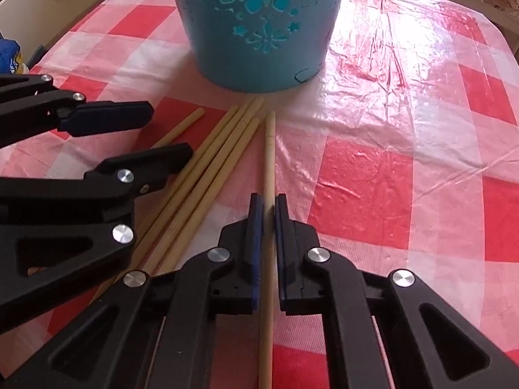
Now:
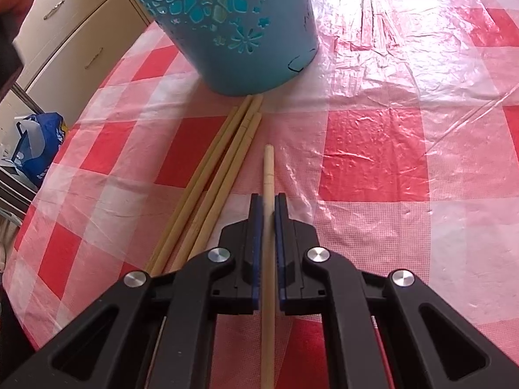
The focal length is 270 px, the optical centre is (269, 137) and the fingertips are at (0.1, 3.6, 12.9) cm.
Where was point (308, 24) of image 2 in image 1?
[328, 39]
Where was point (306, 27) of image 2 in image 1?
[325, 41]
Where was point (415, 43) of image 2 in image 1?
[419, 90]
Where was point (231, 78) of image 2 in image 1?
[231, 70]
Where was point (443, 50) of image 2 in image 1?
[442, 105]
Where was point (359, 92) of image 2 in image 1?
[361, 125]
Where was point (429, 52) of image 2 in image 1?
[430, 103]
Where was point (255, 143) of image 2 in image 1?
[248, 150]
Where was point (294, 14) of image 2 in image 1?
[322, 26]
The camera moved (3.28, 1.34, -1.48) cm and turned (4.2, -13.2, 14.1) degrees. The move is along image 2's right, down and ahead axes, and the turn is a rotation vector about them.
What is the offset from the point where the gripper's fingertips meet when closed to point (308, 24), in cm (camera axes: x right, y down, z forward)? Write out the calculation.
Match in image 1: (328, 39)
Lens distortion: small
With the camera's turn undone = (328, 39) rotated by (-4.2, 13.2, -14.1) degrees = (369, 35)
Disparity in x = 369 - 308 = 61 px
Pixels from centre = 369 - 269 = 100 px
Depth = (focal length × move right - pixels from centre × move ahead) / disparity = (270 × 3.28 - 100 × (-1.48)) / 61 = (885.6 - (-148)) / 61 = 1033.6 / 61 = 16.9 cm
Right of the camera ≈ 2.7 cm
Down from the camera ≈ -7.6 cm
Offset = (right, down, depth) - fingertips = (2.7, -7.6, 16.9) - (0.1, 3.6, 12.9) = (2.6, -11.2, 4.0) cm
Between the fingers? no
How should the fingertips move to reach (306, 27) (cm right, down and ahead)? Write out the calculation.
Match in image 1: (325, 41)
Lens distortion: small
With the camera's turn undone = (325, 41) rotated by (-4.2, 13.2, -14.1) degrees = (367, 38)
Disparity in x = 367 - 306 = 61 px
Pixels from centre = 367 - 269 = 98 px
Depth = (focal length × move right - pixels from centre × move ahead) / disparity = (270 × 3.28 - 98 × (-1.48)) / 61 = (885.6 - (-145.04)) / 61 = 1030.64 / 61 = 16.9 cm
Right of the camera ≈ 2.5 cm
Down from the camera ≈ -7.4 cm
Offset = (right, down, depth) - fingertips = (2.5, -7.4, 16.9) - (0.1, 3.6, 12.9) = (2.4, -11.0, 4.0) cm
Between the fingers? no
